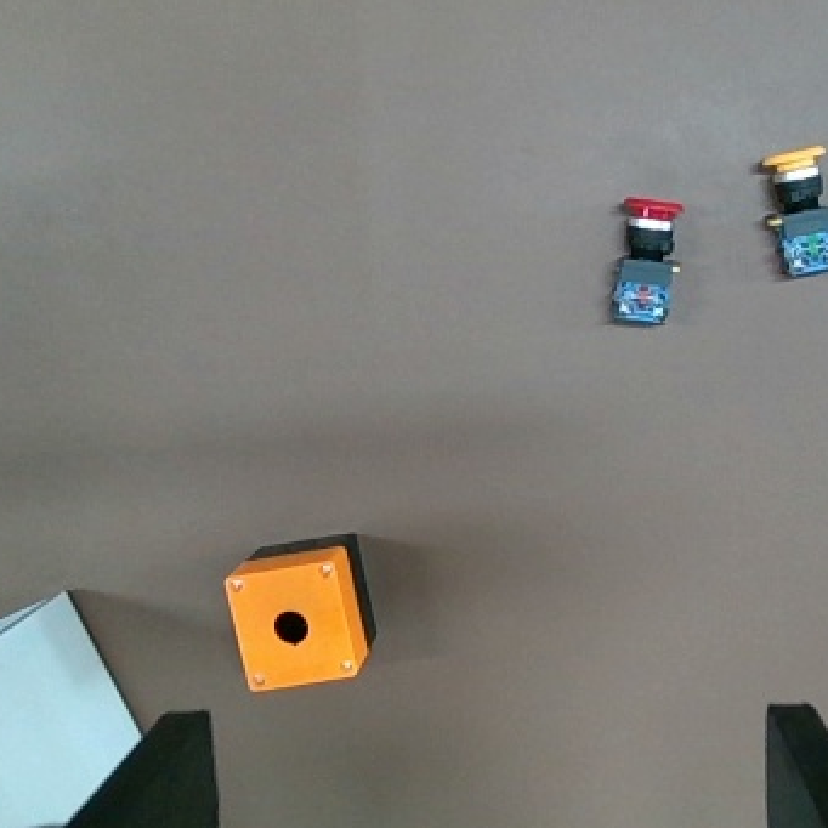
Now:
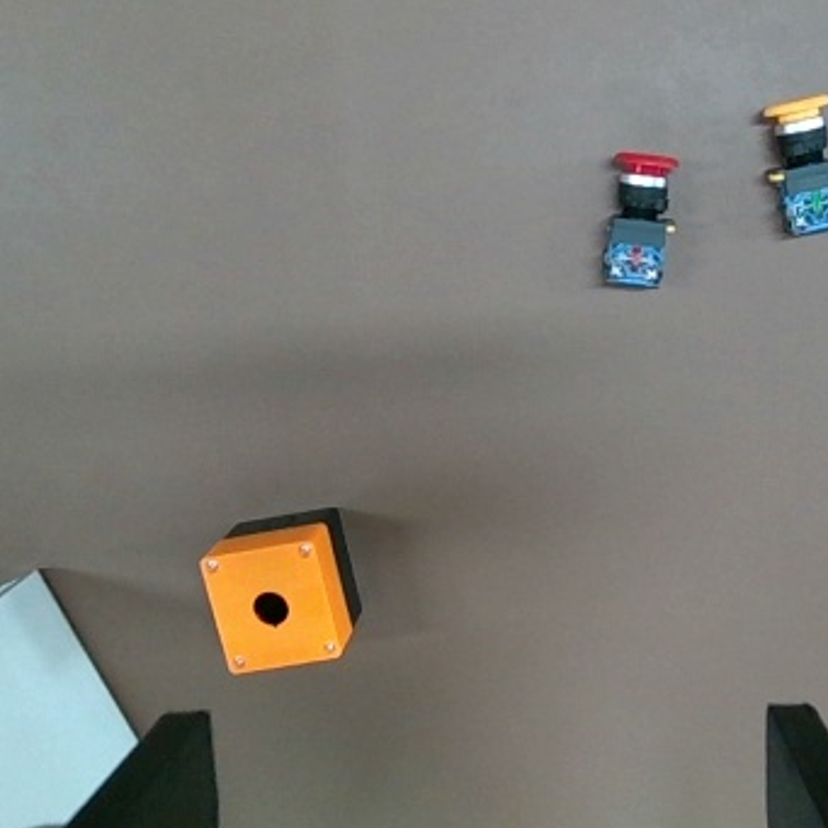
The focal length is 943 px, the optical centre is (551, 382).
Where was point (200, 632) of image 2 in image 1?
[221, 652]
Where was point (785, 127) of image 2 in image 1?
[783, 175]
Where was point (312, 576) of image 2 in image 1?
[331, 596]
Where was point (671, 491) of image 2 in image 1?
[676, 520]
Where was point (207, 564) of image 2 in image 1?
[231, 583]
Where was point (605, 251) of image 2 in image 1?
[614, 290]
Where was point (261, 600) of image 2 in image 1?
[281, 619]
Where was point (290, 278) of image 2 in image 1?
[316, 313]
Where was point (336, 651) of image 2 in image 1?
[352, 670]
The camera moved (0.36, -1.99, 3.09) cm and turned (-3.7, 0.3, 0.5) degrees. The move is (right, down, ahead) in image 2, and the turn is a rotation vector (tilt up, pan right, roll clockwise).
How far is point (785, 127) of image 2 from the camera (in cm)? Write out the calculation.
In image 1: (783, 175)
Lens distortion: small
With the camera's turn undone = (783, 175) rotated by (3.7, -0.3, -0.5) degrees = (779, 108)
Disparity in y = 108 - 127 = -19 px
Pixels from centre = 108 - 382 = -274 px
Depth = (focal length · move down - pixels from centre · move ahead) / disparity = (943 · (-1.99) - (-274) · 3.09) / (-19) = (-1876.57 - (-846.66)) / (-19) = -1029.91 / (-19) = 54.2 cm
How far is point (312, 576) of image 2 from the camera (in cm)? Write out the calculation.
In image 1: (331, 596)
Lens distortion: small
With the camera's turn undone = (331, 596) rotated by (3.7, -0.3, -0.5) degrees = (330, 535)
Disparity in y = 535 - 576 = -41 px
Pixels from centre = 535 - 382 = 153 px
Depth = (focal length · move down - pixels from centre · move ahead) / disparity = (943 · (-1.99) - 153 · 3.09) / (-41) = (-1876.57 - 472.77) / (-41) = -2349.34 / (-41) = 57.3 cm
